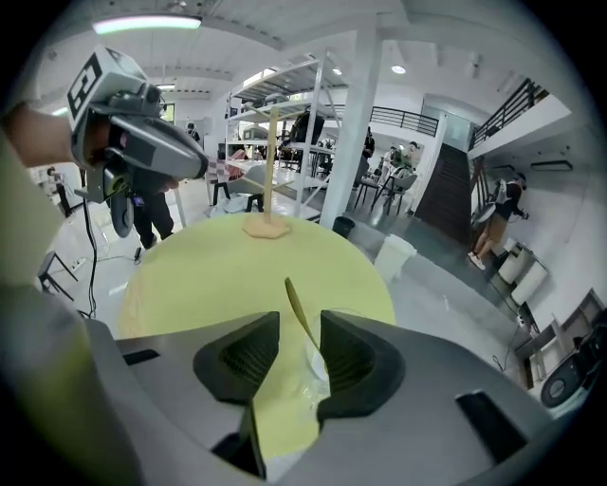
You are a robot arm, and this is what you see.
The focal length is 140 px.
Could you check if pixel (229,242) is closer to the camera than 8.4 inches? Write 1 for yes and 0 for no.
0
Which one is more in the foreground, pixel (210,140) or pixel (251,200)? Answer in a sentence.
Of pixel (210,140) and pixel (251,200), nearest the camera position is pixel (251,200).
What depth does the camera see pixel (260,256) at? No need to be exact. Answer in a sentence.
Along the camera's viewing axis, pixel (260,256) is 13 inches out.
